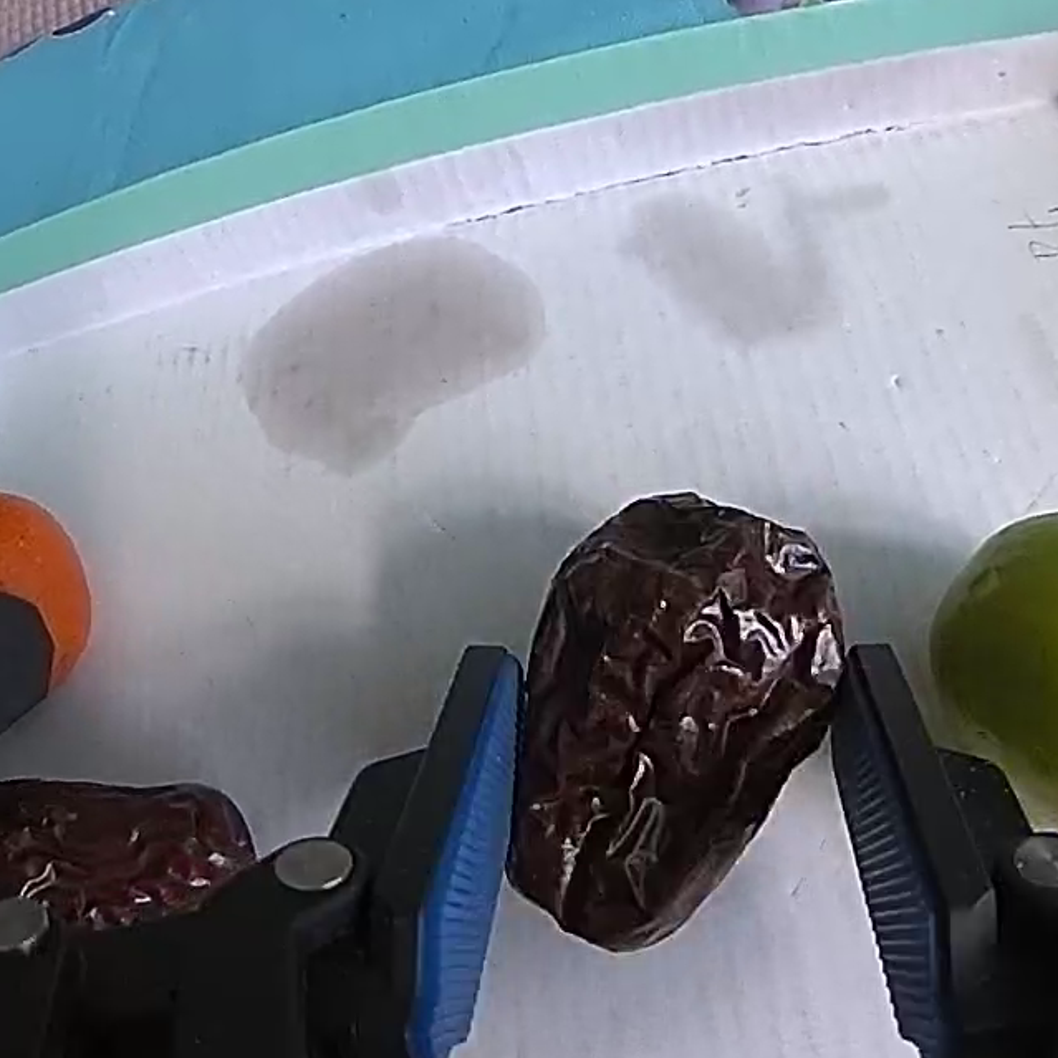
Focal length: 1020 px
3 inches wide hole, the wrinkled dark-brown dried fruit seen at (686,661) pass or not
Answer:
Yes
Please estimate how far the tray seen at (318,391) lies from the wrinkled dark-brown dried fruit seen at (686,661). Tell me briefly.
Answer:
Roughly 4.0 inches in a straight line.
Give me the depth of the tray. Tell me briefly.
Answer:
Maybe 7.1 inches.
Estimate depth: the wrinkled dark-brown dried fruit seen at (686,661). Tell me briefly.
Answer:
About 4.3 inches from the camera.
